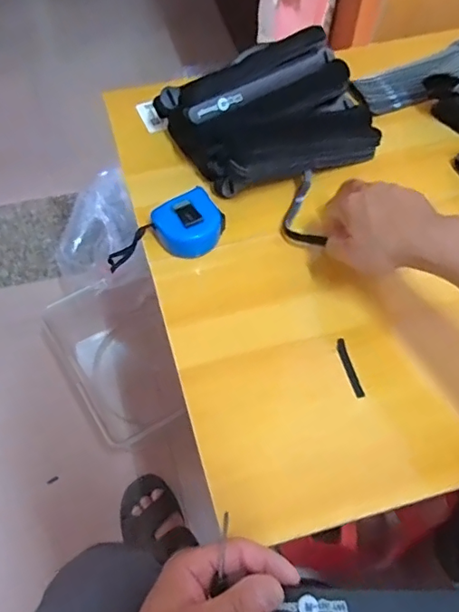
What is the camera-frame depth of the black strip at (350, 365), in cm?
50.2
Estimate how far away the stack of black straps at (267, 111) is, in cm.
62.1
